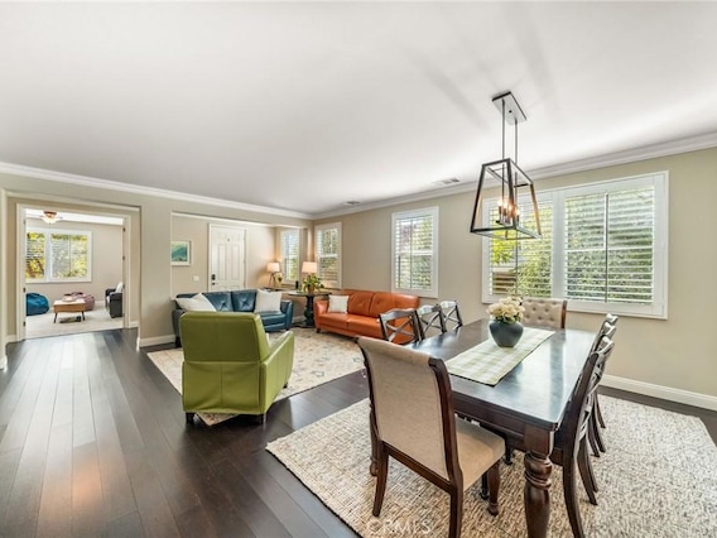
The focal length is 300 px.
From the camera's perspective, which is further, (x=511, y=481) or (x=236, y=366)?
(x=236, y=366)

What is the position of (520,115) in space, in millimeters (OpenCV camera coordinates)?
(1296, -1230, 2435)

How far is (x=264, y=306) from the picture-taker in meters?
5.94

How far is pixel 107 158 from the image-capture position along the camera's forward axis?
337cm

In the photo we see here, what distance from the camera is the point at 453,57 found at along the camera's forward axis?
177cm

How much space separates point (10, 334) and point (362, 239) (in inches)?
251

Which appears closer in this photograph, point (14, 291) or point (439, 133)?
point (439, 133)

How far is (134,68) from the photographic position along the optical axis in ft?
6.05

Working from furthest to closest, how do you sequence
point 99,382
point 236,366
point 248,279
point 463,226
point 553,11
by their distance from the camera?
point 248,279, point 463,226, point 99,382, point 236,366, point 553,11

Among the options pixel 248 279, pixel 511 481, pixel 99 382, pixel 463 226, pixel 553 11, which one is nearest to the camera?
pixel 553 11

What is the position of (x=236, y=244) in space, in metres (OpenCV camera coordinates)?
(-3.23, -0.65, 7.83)

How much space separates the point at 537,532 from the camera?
1314mm

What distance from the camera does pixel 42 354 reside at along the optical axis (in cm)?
429

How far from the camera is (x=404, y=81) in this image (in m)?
2.01

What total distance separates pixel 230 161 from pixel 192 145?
1.61ft

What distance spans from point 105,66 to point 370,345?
232 cm

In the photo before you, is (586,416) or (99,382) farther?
(99,382)

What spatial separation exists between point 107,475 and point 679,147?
217 inches

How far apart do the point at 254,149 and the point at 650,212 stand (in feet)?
13.8

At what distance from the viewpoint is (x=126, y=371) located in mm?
3667

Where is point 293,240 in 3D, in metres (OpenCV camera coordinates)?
(-1.73, -0.75, 7.87)

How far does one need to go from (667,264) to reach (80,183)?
23.5 ft

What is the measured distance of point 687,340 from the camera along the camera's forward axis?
3037 mm
